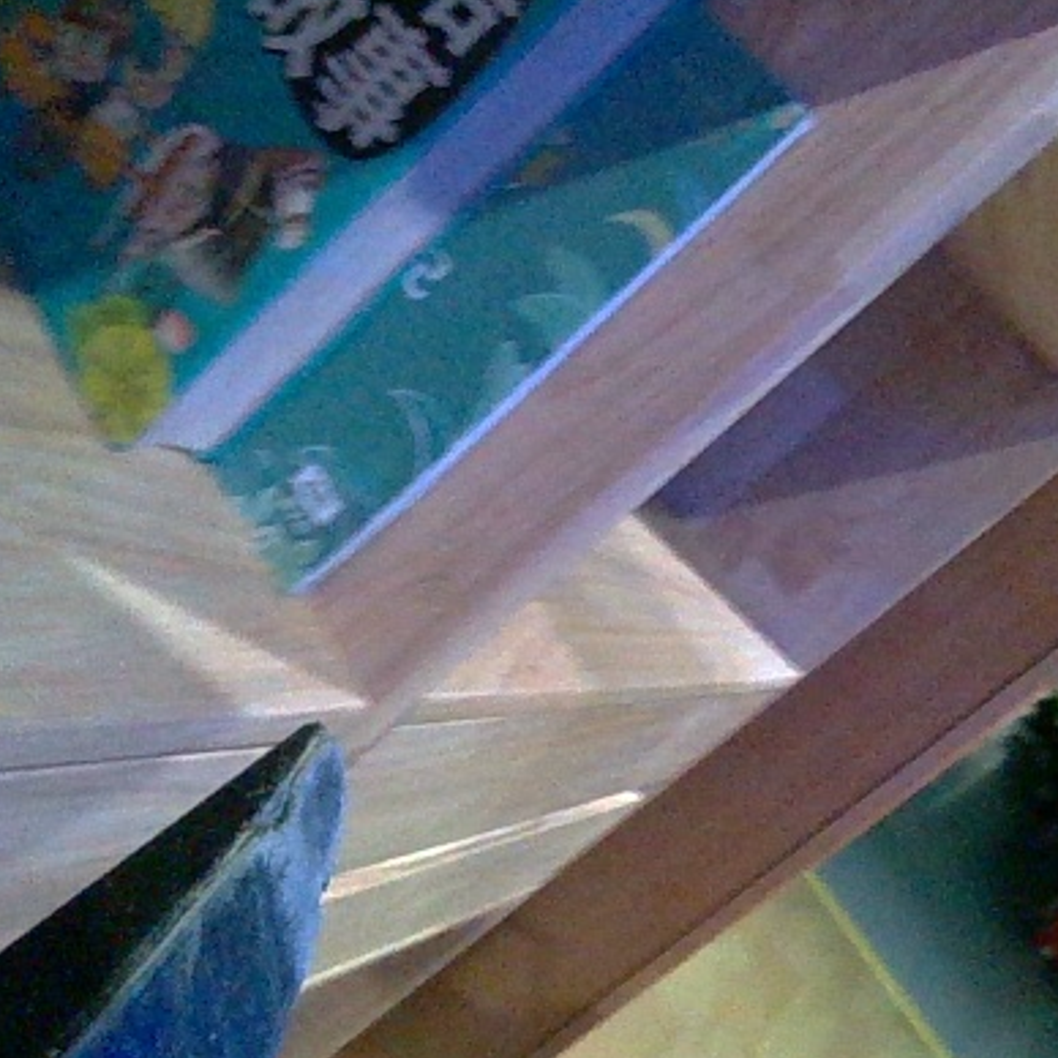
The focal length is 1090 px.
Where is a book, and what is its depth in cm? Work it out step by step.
Position in the image: (685, 121)
Edge pixels: (257, 530), (752, 57)
Apparent size = sqrt((752 - 257)^2 + (530 - 57)^2) = 685 px
Actual size: about 22.0 cm
Depth = focal length * actual size / apparent size = 1090 * 22.0 / 685 = 35.0 cm
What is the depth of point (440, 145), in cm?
32.6
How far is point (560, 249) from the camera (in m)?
0.34
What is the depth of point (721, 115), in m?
0.33
